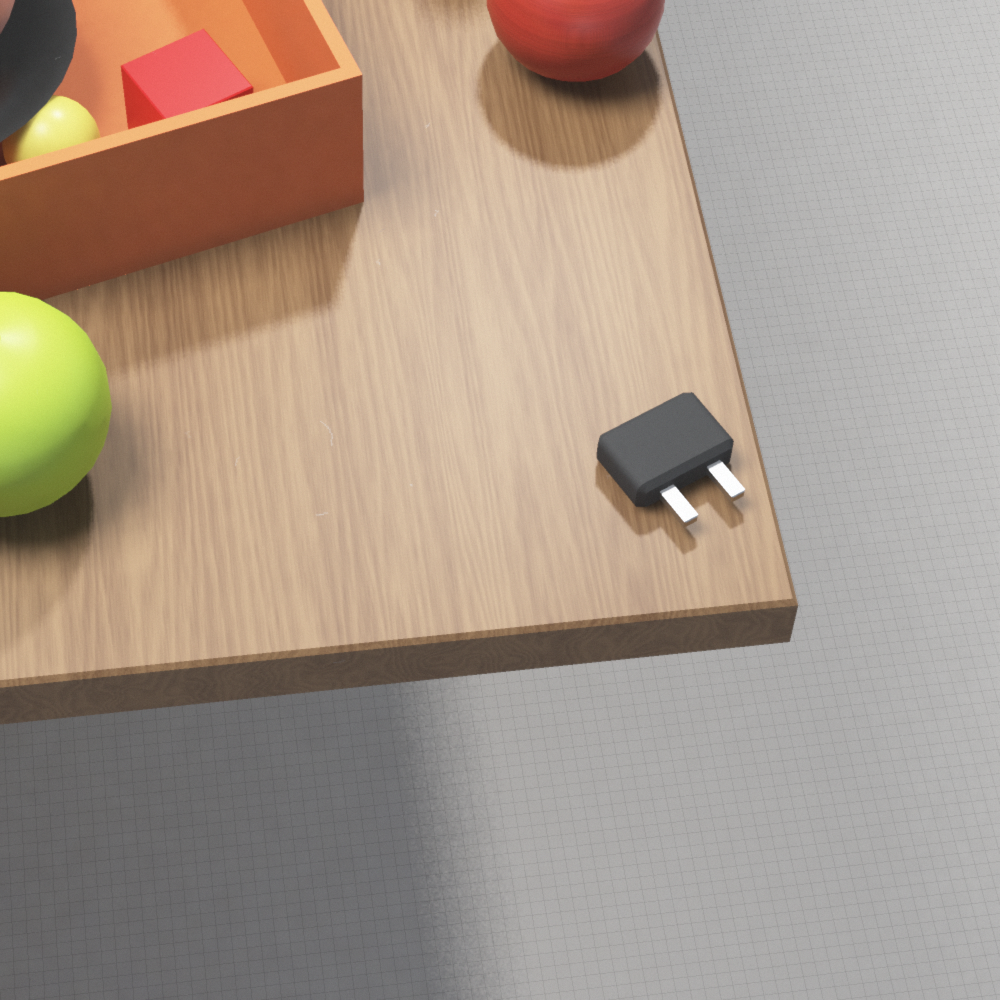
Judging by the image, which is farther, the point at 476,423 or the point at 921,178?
the point at 921,178

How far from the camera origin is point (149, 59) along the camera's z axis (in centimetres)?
108.8

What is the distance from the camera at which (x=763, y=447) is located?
2135 mm

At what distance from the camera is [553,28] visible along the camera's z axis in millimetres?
1099

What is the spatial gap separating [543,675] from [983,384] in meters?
0.462

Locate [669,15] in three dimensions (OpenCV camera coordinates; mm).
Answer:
(153, -439, 2411)

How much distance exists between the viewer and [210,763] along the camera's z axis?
6.408 feet

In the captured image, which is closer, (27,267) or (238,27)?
(27,267)

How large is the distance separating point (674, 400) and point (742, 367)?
1.160 meters

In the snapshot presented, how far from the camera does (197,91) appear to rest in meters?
1.079

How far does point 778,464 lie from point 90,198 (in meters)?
1.161

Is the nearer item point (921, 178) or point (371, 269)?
point (371, 269)

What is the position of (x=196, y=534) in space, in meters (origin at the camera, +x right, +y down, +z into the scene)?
(-0.115, 0.013, 1.006)

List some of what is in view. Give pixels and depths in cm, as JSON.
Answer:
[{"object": "plug", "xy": [669, 455], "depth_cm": 101.5}]

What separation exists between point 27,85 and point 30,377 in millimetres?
180

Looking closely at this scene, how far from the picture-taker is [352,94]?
104.9 cm

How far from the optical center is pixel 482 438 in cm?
103.6

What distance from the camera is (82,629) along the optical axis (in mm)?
980
